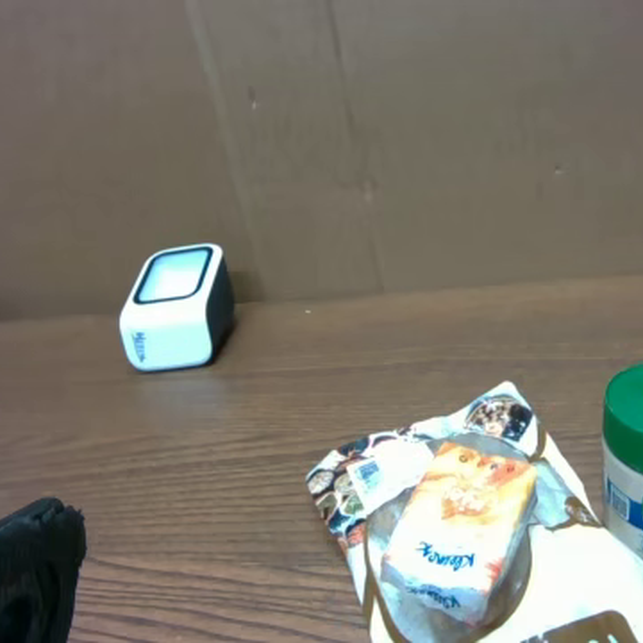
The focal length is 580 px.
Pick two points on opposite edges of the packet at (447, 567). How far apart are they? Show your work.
Real span: about 12.3 cm
Endpoints: (363, 604), (588, 507)
Span in pixels = sqrt((588 - 363)^2 + (604 - 507)^2) = 245 px
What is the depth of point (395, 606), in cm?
27.6
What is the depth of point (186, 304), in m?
0.55
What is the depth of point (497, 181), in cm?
56.9
